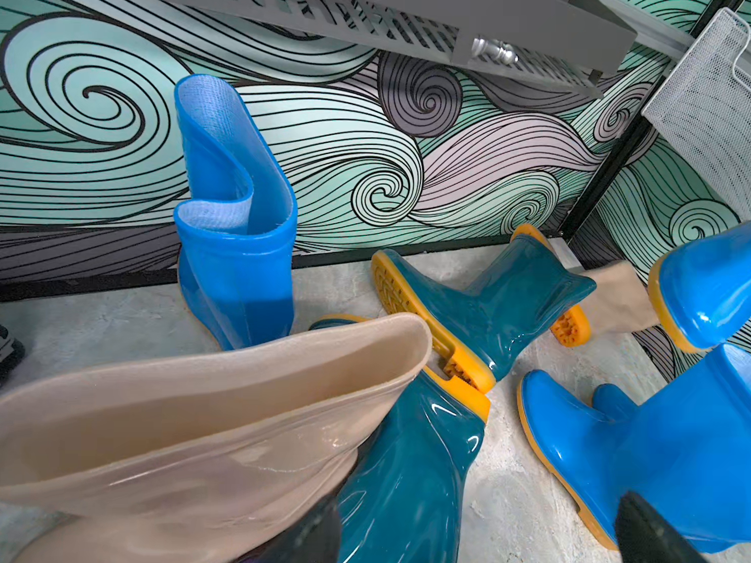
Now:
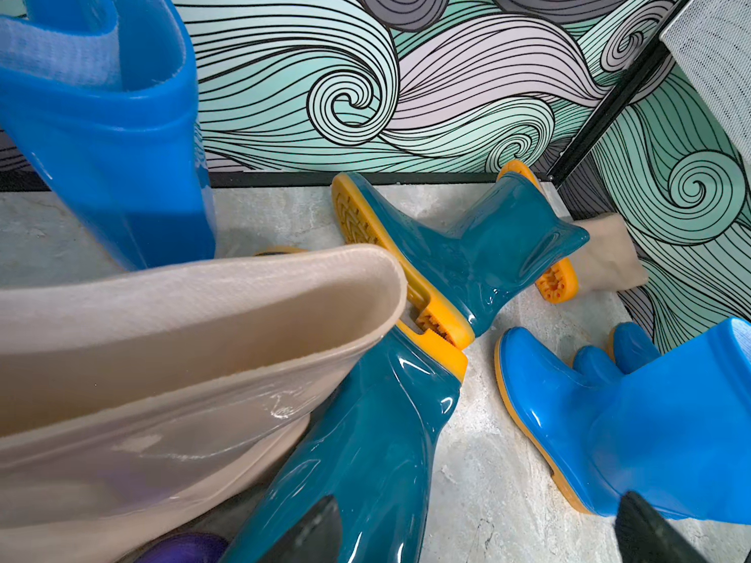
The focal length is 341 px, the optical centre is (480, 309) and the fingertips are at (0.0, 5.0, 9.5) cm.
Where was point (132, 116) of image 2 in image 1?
[258, 247]
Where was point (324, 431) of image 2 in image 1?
[369, 466]
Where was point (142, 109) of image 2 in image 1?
[265, 242]
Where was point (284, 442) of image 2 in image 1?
[338, 474]
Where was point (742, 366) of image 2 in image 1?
[739, 386]
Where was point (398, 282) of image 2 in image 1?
[426, 336]
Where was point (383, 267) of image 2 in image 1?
[416, 327]
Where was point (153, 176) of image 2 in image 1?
[263, 279]
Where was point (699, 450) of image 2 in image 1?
[707, 469]
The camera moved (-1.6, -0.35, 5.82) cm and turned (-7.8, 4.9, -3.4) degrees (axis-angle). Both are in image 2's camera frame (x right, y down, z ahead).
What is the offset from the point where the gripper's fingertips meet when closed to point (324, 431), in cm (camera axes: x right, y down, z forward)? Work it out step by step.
Same point in image 1: (369, 466)
Lens distortion: small, but non-square pixels can throw off triangulation
Depth by eye ≈ 27.9 cm
Right of the camera ≈ -12.7 cm
Down from the camera ≈ 9.3 cm
From the fingertips = (right, down, depth) − fingertips = (-12.7, 9.3, 27.9) − (0.0, 5.0, 9.5) = (-12.7, 4.3, 18.4) cm
Between the fingers? no
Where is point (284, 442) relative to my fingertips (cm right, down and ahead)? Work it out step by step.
Same point in image 1: (338, 474)
Lens distortion: small, but non-square pixels can throw off triangulation
Depth by eye ≈ 26.5 cm
Right of the camera ≈ -15.2 cm
Down from the camera ≈ 9.6 cm
From the fingertips = (right, down, depth) − fingertips = (-15.2, 9.6, 26.5) − (0.0, 5.0, 9.5) = (-15.2, 4.6, 17.0) cm
Between the fingers? no
